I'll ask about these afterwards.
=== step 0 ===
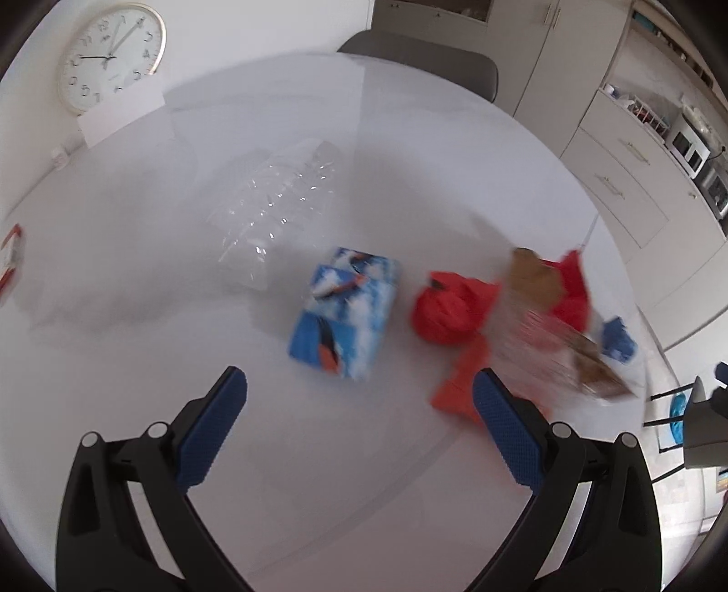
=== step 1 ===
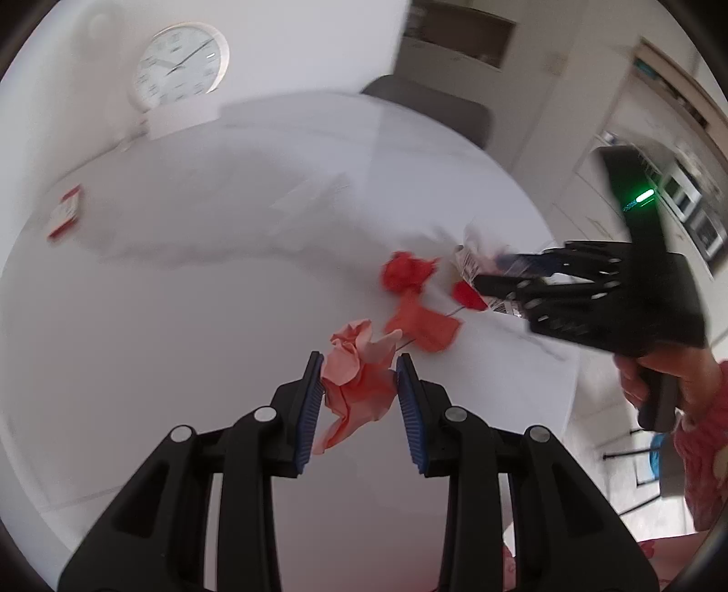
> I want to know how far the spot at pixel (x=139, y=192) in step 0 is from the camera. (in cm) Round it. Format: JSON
{"result_cm": 24}
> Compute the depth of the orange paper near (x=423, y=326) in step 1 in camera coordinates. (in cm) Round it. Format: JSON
{"result_cm": 29}
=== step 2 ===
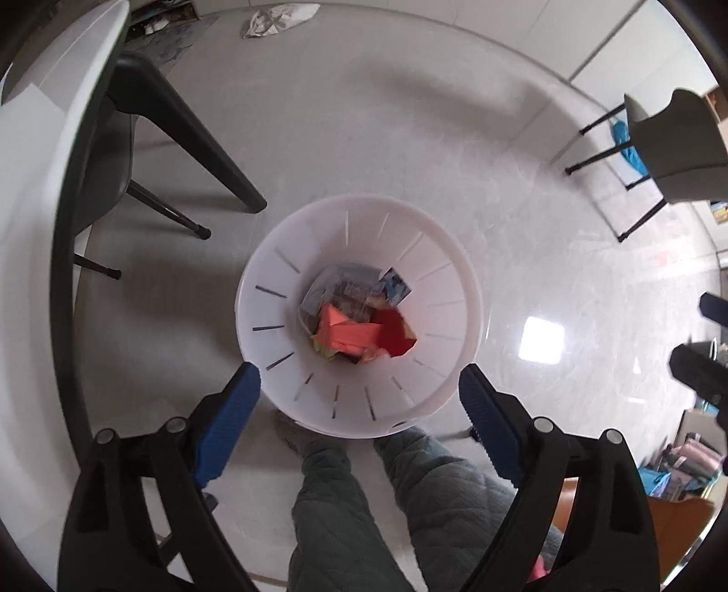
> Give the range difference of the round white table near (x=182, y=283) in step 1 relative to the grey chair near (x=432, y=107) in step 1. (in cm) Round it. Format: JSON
{"result_cm": -48}
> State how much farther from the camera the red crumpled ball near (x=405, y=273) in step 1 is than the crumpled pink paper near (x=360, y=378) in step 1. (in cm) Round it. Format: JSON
{"result_cm": 20}
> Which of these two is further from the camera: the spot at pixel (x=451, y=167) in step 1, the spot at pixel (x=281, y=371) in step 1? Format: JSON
{"result": "spot at pixel (x=451, y=167) in step 1"}
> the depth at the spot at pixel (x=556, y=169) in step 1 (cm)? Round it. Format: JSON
{"result_cm": 137}
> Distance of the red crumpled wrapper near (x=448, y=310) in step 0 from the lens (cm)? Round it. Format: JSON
{"result_cm": 16}
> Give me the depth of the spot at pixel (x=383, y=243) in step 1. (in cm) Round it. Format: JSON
{"result_cm": 38}
